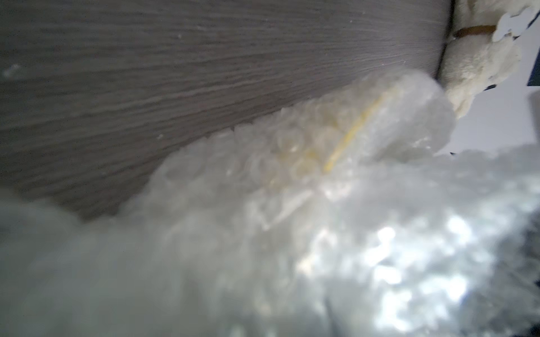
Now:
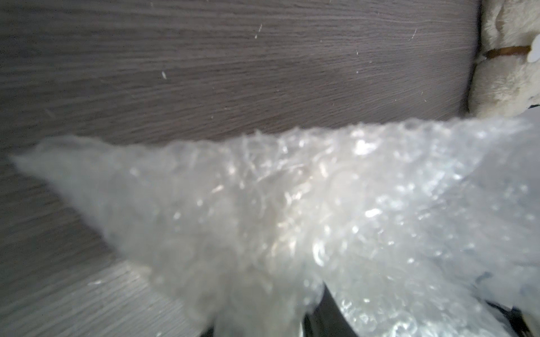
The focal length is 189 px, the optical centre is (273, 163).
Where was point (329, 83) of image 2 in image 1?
[322, 27]
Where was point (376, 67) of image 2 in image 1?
[369, 21]
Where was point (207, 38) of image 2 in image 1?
out of view
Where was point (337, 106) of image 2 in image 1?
[330, 57]
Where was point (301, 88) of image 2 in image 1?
[293, 26]
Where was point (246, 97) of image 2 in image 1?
[227, 19]
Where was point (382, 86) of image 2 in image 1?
[372, 45]
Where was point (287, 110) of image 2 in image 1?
[277, 50]
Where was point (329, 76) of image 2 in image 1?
[323, 18]
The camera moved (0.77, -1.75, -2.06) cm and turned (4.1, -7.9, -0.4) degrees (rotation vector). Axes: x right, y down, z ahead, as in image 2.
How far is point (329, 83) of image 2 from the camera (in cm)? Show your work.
Same point in image 1: (322, 27)
Lens distortion: small, but non-square pixels can throw off triangulation
Estimated depth: about 14.6 cm
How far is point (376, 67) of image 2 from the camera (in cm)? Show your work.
Same point in image 1: (369, 21)
Lens distortion: small, but non-square pixels can throw off triangulation
Estimated depth: about 17.5 cm
